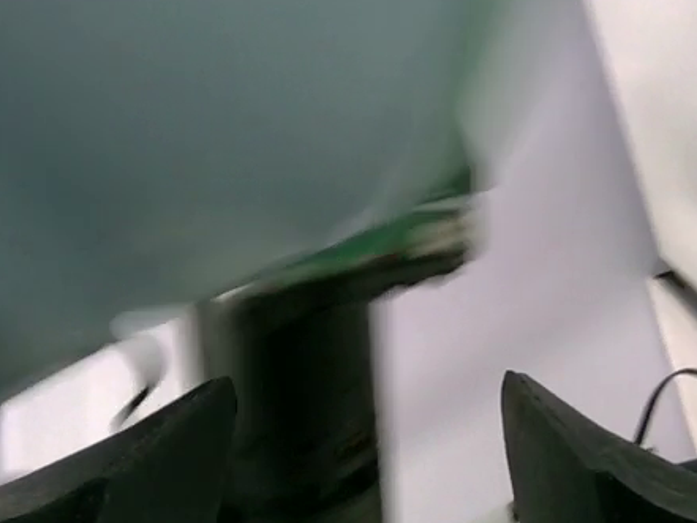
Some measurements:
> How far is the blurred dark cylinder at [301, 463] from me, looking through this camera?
approx. 16.7 cm
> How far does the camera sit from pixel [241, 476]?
approx. 17.0 cm
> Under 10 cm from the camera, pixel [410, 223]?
no
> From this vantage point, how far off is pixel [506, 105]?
approx. 57.4 cm
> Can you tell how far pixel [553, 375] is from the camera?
approx. 62.4 cm
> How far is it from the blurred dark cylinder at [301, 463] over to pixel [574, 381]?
approx. 52.2 cm
